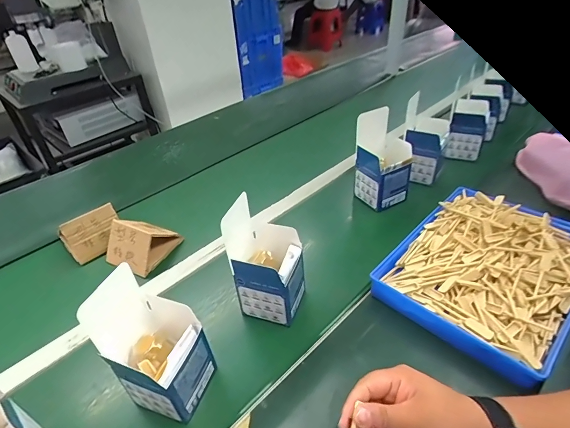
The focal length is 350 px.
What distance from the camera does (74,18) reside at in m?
1.744

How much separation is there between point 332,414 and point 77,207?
0.830 m

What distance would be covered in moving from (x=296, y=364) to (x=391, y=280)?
19.3 cm

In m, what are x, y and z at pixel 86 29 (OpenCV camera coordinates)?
(-1.056, -0.977, 1.810)

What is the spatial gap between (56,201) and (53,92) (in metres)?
1.274

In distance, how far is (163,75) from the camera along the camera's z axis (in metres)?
2.514

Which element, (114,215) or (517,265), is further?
(114,215)

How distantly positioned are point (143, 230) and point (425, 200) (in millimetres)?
580

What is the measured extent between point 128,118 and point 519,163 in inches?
78.07

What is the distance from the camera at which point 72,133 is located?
6.092ft

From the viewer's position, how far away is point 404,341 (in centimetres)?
49.6

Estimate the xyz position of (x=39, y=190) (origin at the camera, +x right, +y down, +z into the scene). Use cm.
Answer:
(-67.7, -6.5, 93.1)

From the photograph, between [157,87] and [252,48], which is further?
[252,48]

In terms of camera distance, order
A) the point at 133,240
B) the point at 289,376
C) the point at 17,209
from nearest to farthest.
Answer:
the point at 289,376 < the point at 133,240 < the point at 17,209

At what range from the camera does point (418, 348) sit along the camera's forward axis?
492 millimetres

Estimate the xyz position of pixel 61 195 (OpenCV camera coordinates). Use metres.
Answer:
(-0.611, -0.050, 0.925)

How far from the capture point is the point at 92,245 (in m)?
0.659

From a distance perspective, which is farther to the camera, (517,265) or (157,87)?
(157,87)

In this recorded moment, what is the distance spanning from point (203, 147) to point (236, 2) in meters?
1.455

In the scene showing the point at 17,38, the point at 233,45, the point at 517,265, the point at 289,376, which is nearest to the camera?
the point at 289,376

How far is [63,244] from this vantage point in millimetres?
697

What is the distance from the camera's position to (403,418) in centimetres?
33.1

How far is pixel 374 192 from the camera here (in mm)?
706
